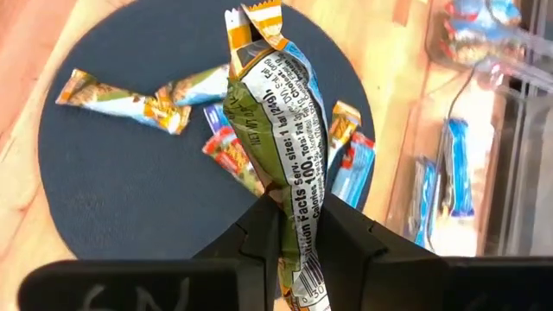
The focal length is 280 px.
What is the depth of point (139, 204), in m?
0.297
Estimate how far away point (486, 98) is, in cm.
40.9
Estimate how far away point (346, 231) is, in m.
0.071
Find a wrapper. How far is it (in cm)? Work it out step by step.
Pixel: (89, 94)
Endpoints: (65, 86), (189, 118)
Size in pixels = √((189 − 65)² + (118 − 86)²) = 128 px
Physical size ≈ 13.2 cm
Distance = focal length × physical size / size in pixels = 280 × 13.2 / 128 = 28.9 cm
